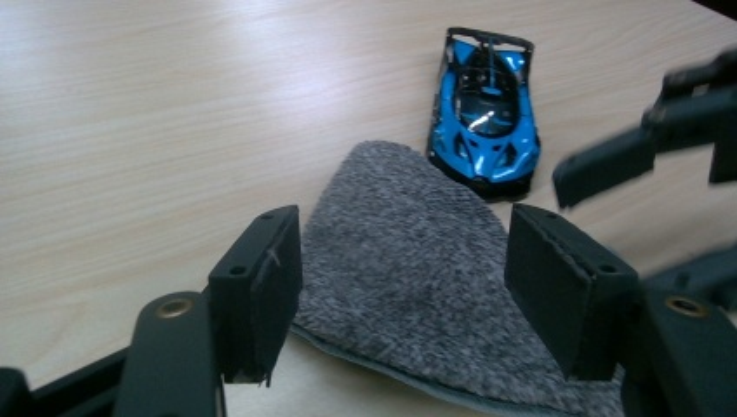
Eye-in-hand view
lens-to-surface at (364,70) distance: 0.30 m.
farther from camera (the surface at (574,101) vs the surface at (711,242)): The surface at (574,101).
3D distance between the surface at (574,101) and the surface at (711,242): 0.14 m.
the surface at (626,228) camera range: 0.23 m.
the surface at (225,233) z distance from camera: 0.19 m.
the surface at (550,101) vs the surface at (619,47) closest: The surface at (550,101).
